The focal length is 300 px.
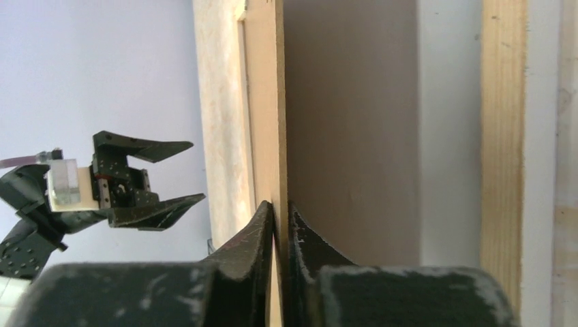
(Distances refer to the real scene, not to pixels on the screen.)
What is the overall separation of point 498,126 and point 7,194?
52.6 cm

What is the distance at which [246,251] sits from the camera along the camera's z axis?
84 millimetres

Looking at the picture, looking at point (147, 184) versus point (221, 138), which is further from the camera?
point (221, 138)

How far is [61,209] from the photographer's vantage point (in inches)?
13.01

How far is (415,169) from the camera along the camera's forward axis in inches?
6.51

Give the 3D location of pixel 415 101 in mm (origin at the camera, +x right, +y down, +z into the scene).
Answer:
(69, -35, 161)

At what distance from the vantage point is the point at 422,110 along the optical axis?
0.158 meters

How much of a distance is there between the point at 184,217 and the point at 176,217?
470mm

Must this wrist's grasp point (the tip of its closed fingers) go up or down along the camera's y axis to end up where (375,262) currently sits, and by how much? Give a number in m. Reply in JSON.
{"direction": "down", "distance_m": 0.047}

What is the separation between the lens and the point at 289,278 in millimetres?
97

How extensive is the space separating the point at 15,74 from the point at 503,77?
0.916 metres

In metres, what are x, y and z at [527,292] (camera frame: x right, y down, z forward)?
(0.098, 0.052, 0.119)

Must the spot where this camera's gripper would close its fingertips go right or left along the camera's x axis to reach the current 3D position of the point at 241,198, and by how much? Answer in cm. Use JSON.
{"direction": "left", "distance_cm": 7.8}

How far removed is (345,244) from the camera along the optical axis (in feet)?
0.766

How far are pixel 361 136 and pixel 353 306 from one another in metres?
0.183

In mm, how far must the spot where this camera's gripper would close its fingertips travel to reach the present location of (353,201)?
89

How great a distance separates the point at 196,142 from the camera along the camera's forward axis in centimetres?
85.2

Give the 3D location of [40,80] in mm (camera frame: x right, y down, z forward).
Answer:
(-587, -200, 686)

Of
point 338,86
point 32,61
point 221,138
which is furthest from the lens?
point 32,61

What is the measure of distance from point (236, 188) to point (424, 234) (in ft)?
1.333

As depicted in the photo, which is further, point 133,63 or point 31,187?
point 133,63

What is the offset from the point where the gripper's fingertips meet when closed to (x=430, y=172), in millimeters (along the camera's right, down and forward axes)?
(79, -17, 8)

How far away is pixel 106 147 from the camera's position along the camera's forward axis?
0.391 meters

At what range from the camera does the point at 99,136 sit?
38.9 centimetres

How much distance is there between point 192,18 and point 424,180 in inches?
33.64

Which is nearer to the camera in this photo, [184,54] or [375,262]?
[375,262]

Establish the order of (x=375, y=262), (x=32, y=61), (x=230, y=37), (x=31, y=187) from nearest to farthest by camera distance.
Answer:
(x=375, y=262), (x=31, y=187), (x=230, y=37), (x=32, y=61)
